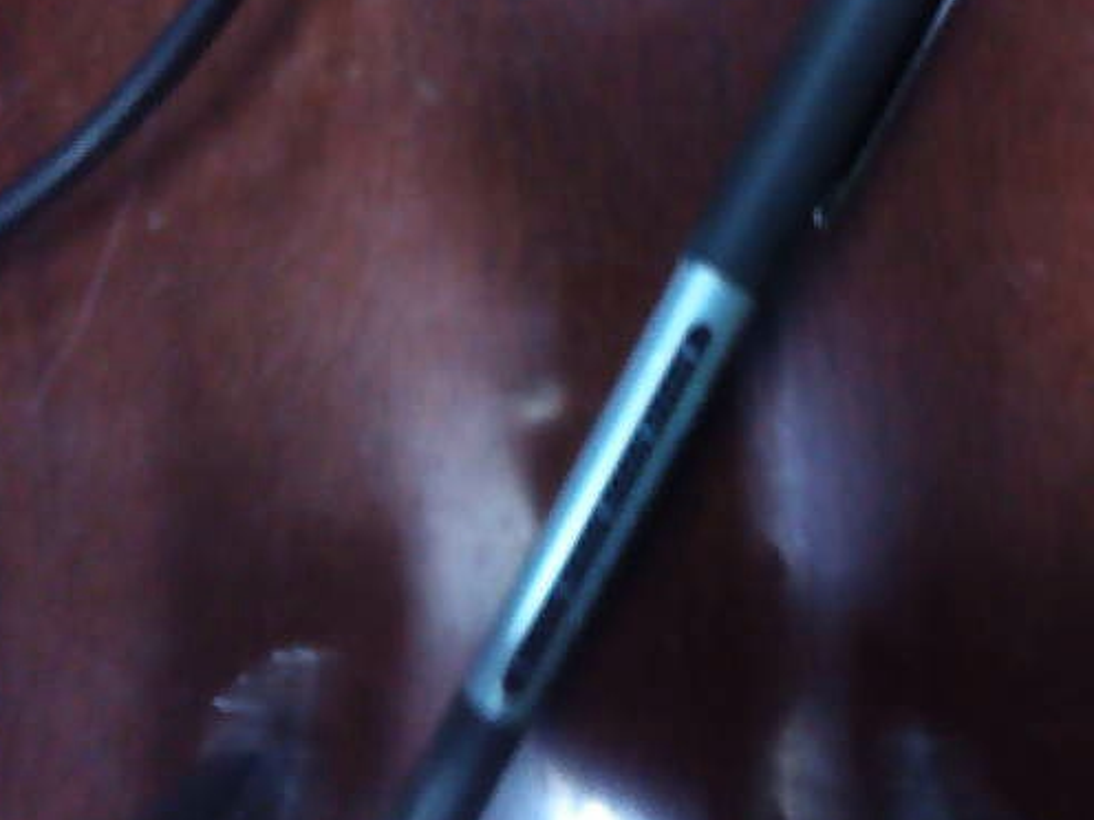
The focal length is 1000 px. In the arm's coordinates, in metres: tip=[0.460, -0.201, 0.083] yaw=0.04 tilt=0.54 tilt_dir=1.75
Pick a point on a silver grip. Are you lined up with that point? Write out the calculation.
Silver grip: pixel (631, 464)
Where the gripper would land: (630, 677)
Offset right in the picture ≈ 0.002 m
Offset up in the picture ≈ 0.027 m
Picture right, in the arm's axes = (cos(yaw), sin(yaw)) = (cos(0.04), sin(0.04)) = (0.999, 0.040)
Picture up, in the arm's axes = (-sin(yaw), cos(yaw)) = (-0.040, 0.999)
Move = offset right × picture right + offset up × picture up = 0.002 × (0.999, 0.040) + 0.027 × (-0.040, 0.999) = (0.001, 0.027) m
New position = tip + move = (0.460, -0.201) + (0.001, 0.027) = (0.461, -0.174) m
Distance to move = √(0.001² + 0.027²) = 0.027 m
Lined up (within 0.02 m)? 0.027 ≥ 0.02, so no
